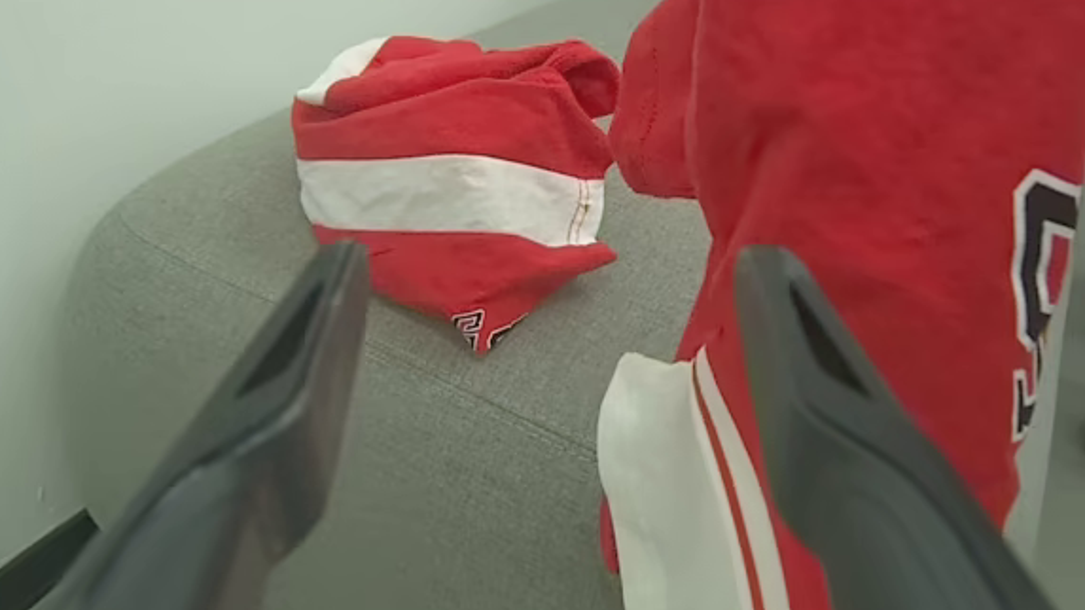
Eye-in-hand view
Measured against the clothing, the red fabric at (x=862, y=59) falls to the right in the image.
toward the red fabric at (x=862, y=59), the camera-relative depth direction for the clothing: closer
